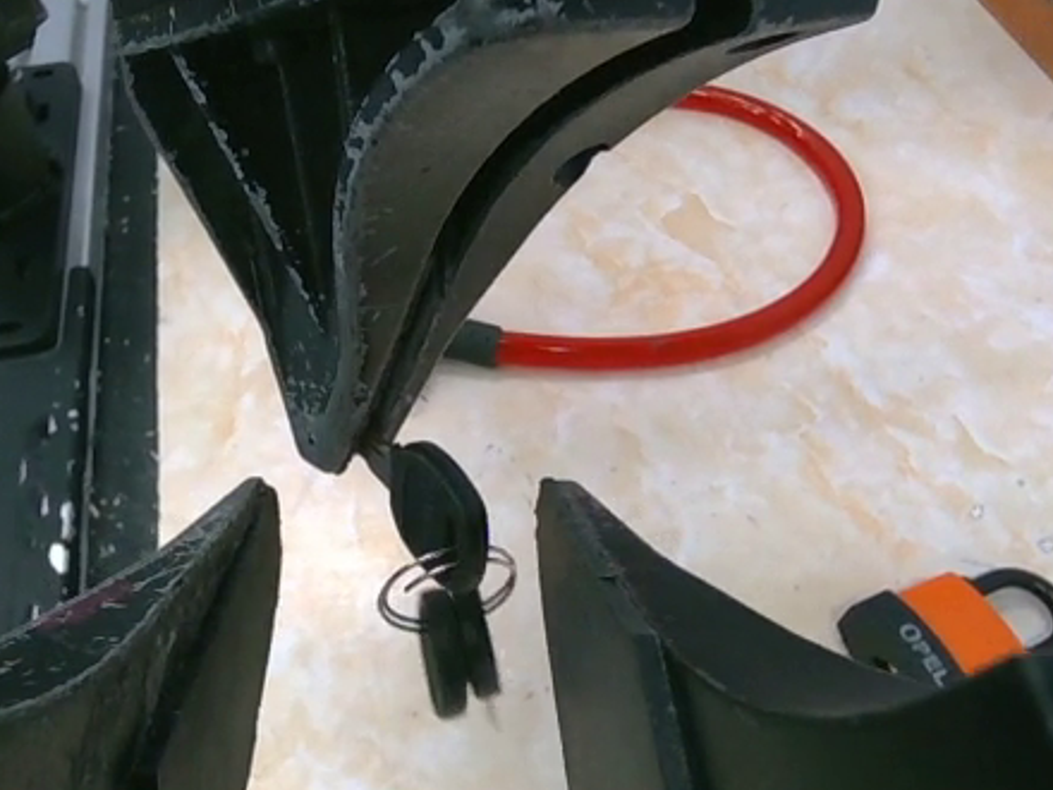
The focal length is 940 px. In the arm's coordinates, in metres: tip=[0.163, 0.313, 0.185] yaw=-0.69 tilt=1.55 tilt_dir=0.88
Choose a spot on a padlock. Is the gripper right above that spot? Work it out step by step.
Padlock: pixel (941, 630)
Going straight down, the gripper lands at: (414, 501)
Error right in the image ≈ 0.157 m
Error up in the image ≈ 0.040 m (as if seen from straight overhead; perspective puts the point's pixel below the landing spot)
Image right, in the arm's axes = (cos(yaw), sin(yaw)) = (cos(-0.69), sin(-0.69)) = (0.771, -0.637)
Image up, in the arm's axes = (-sin(yaw), cos(yaw)) = (0.637, 0.771)
Move = error right × image right + error up × image up = 0.157 × (0.771, -0.637) + 0.040 × (0.637, 0.771) = (0.147, -0.069) m
Goal = tip + move = (0.163, 0.313) + (0.147, -0.069) = (0.310, 0.244) m
Length of the move = √(0.147² + (-0.069)²) = 0.162 m
Lined up (within 0.02 m)? 0.162 ≥ 0.02, so no
